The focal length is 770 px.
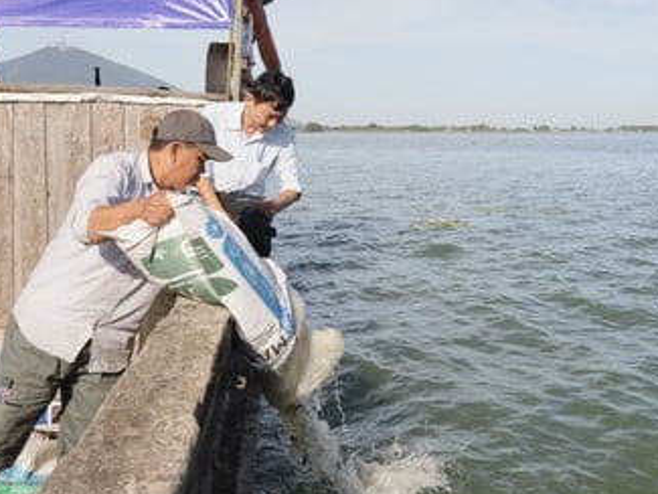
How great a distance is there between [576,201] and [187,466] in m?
25.1

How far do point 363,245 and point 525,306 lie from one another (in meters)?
6.29

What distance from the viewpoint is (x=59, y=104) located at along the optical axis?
5671 millimetres

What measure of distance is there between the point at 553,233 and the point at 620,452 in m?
12.3

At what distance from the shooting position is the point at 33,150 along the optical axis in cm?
570

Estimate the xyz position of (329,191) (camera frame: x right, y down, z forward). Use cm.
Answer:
(0, -223, 3087)

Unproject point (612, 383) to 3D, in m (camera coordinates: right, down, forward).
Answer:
(2.82, 1.36, 7.72)

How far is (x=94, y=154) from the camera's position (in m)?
5.66

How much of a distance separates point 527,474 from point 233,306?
3.41 meters

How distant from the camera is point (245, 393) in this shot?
509 centimetres

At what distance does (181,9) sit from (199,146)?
3.12m

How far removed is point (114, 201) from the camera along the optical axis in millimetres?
3119

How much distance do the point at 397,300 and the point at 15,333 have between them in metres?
8.60

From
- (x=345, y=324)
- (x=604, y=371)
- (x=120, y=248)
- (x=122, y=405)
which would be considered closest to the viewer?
(x=122, y=405)

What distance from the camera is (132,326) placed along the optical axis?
3.47 meters

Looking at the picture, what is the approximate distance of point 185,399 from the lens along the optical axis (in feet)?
8.46

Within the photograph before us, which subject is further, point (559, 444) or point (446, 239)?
point (446, 239)

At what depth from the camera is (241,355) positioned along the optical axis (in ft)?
14.3

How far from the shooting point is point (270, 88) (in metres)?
5.02

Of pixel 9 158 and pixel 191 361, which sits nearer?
pixel 191 361

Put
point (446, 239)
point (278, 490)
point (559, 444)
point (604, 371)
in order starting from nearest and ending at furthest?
point (278, 490), point (559, 444), point (604, 371), point (446, 239)

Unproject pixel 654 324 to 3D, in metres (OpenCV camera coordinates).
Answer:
(4.19, 1.00, 9.94)

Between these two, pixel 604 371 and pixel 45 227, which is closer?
pixel 45 227
